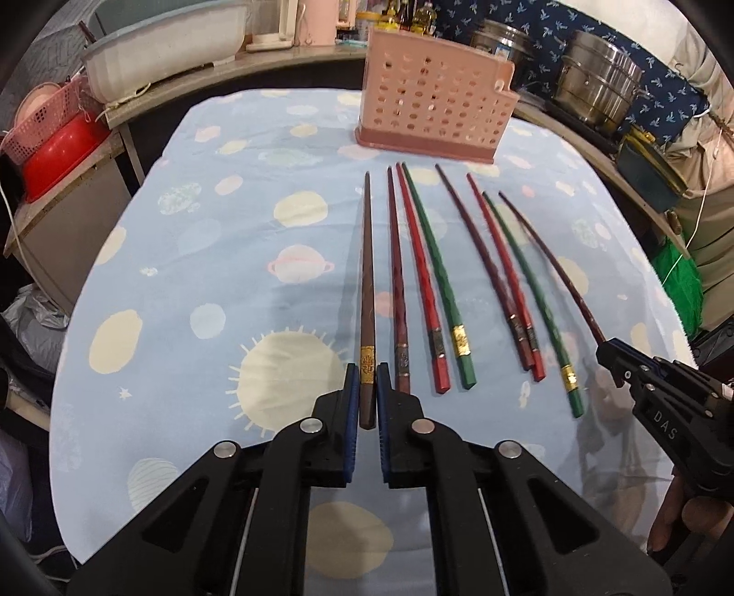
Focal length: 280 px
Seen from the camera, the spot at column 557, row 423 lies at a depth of 14.4cm.
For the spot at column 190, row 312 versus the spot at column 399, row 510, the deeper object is the spot at column 190, row 312.
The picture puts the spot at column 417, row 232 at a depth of 22.1cm.
